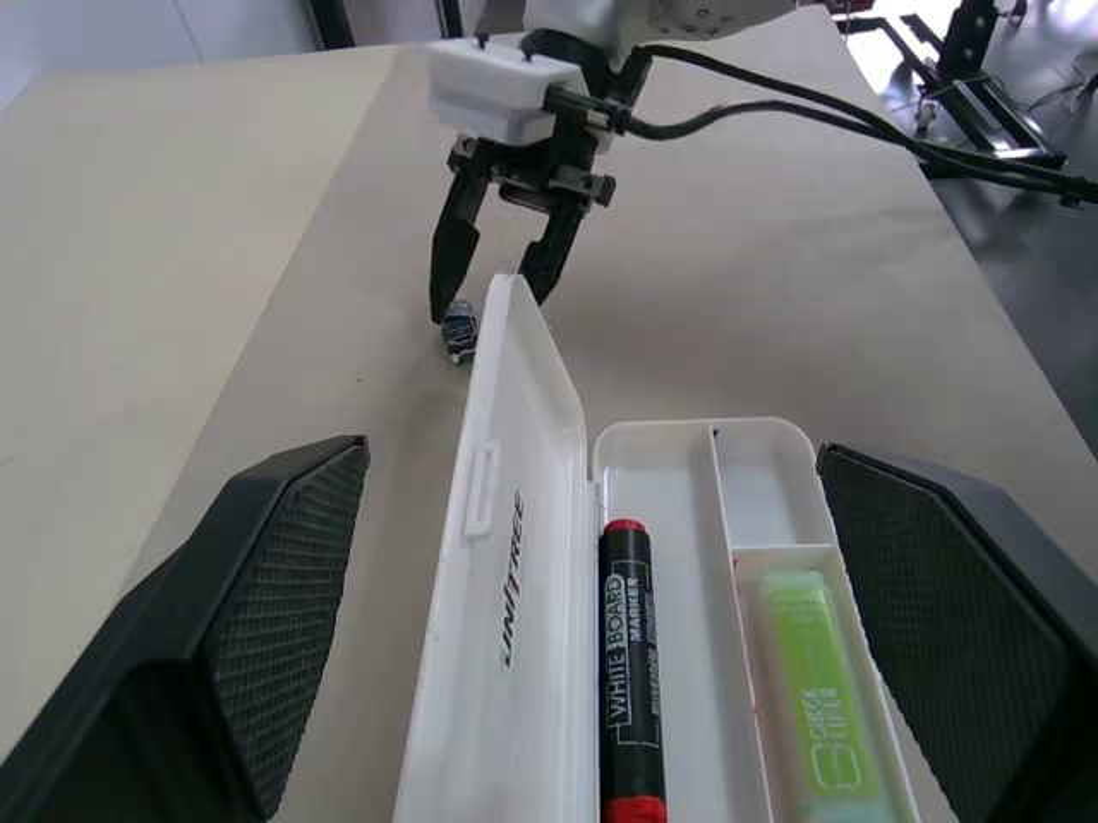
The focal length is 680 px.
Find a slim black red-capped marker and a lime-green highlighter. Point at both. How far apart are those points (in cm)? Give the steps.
Slim black red-capped marker: at (630, 732), depth ≈ 19.2 cm
Lime-green highlighter: at (832, 780), depth ≈ 17.9 cm
Gap in the image plane ≈ 5.3 cm
Depth gap = 19.2 - 17.9 = 1.3 cm
Total distance = √(gap in the image plane² + depth gap²) = √(5.3² + 1.3²) = 5.5 cm
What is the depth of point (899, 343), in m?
0.302
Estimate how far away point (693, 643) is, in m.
0.222
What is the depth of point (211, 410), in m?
0.326
